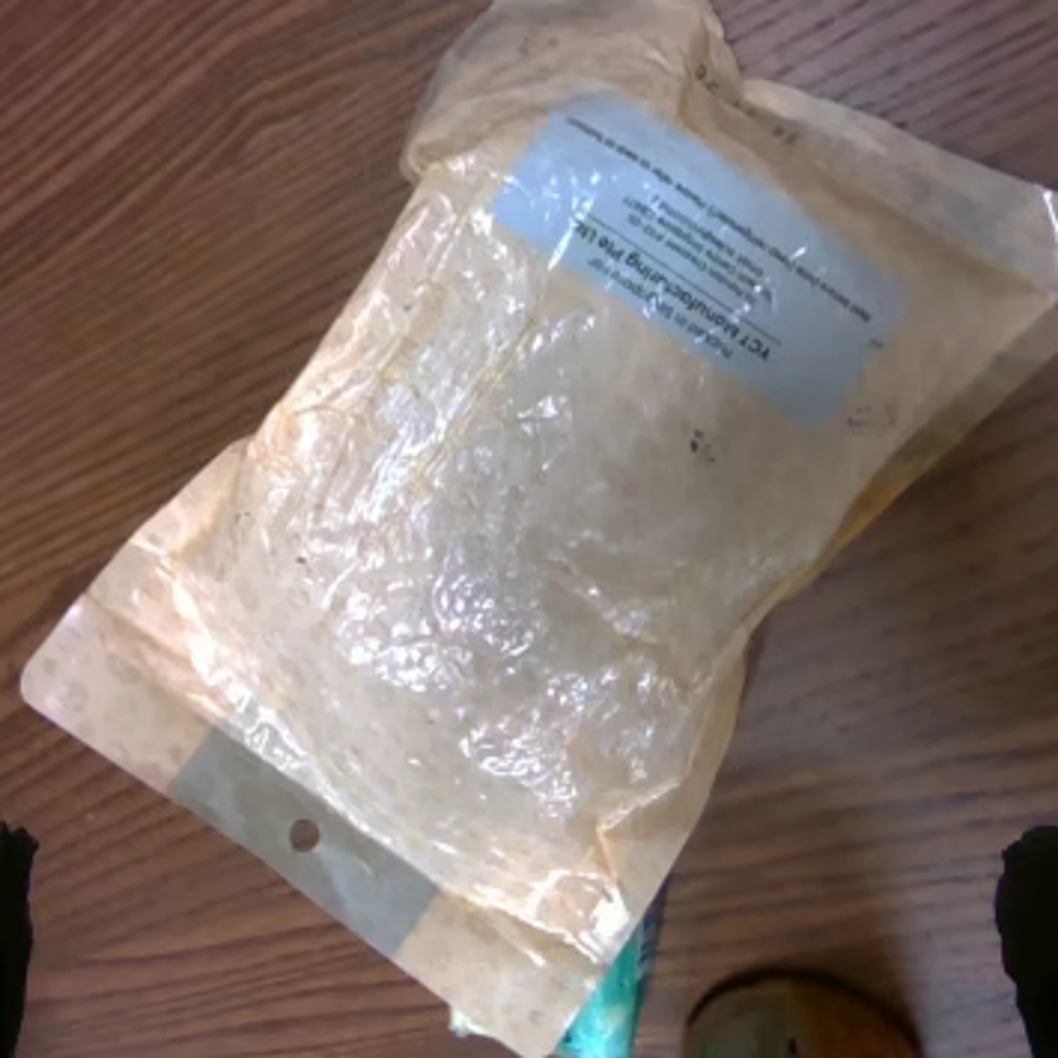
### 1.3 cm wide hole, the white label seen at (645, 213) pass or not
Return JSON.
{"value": false}

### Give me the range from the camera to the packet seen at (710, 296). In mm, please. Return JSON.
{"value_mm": 187}

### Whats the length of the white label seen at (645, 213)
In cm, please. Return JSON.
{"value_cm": 8}

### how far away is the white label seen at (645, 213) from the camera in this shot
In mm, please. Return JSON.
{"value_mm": 183}

